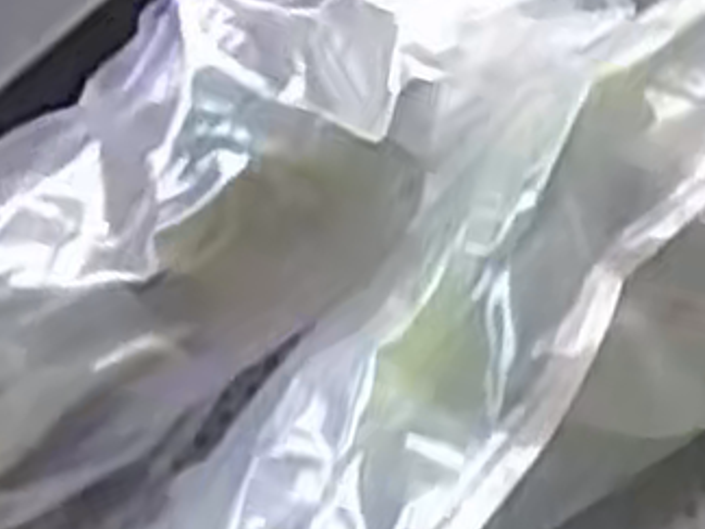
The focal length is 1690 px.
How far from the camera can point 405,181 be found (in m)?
0.586

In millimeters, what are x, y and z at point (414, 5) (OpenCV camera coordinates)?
(22, -93, 606)

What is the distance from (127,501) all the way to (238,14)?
18.4 centimetres

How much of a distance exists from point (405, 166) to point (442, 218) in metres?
0.028

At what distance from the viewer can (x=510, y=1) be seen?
0.600 metres

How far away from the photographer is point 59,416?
0.588m

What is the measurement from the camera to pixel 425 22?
603 millimetres

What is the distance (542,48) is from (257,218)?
11.8 centimetres

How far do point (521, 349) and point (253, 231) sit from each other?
105 millimetres

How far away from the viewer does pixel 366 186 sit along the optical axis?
585mm

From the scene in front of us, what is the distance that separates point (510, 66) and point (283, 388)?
0.140 metres

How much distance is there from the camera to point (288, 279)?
587 millimetres

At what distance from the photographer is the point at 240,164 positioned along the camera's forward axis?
22.76 inches

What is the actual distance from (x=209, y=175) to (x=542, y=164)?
0.112 metres

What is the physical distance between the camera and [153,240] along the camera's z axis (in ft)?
1.896

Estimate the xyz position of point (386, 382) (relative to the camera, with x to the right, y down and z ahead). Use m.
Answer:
(0.011, 0.038, 0.546)

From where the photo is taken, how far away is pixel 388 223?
23.16 inches

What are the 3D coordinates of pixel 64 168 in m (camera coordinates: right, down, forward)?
(-0.097, -0.032, 0.584)
